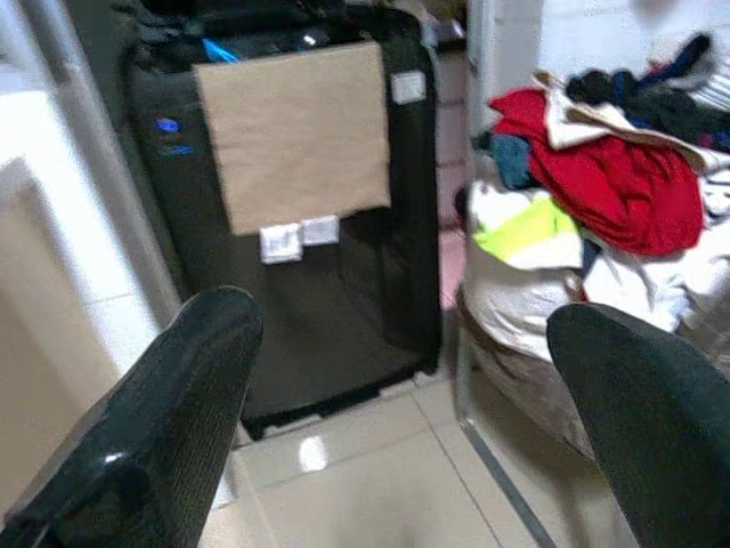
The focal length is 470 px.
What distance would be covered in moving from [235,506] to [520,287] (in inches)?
29.76

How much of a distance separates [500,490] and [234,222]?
0.734 meters

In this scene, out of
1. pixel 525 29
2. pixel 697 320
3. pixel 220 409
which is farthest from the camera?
pixel 525 29

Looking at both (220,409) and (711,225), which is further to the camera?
(711,225)

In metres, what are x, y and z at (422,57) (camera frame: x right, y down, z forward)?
(0.093, -0.381, 0.821)

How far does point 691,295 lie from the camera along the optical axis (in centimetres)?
47.3

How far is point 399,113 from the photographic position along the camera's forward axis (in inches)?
32.91

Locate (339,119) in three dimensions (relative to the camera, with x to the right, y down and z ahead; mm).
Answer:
(-52, -261, 790)

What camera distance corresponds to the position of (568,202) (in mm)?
528

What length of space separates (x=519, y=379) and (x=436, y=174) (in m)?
0.431

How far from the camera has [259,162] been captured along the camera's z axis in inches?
30.42

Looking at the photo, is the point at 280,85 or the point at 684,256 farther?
the point at 280,85

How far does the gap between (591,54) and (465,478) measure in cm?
81.8

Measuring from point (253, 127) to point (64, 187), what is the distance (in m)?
0.283

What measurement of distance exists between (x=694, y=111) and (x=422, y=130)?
1.513 ft

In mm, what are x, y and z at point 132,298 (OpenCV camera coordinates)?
(-359, 39, 701)

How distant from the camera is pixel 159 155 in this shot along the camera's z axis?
734 mm

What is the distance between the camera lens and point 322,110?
77.2 cm

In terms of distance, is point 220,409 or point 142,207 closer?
point 220,409

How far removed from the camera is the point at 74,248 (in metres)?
0.641

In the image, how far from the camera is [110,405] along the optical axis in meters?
0.061

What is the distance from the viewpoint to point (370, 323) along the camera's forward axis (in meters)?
1.054

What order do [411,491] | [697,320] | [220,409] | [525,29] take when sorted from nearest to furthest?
[220,409]
[697,320]
[525,29]
[411,491]
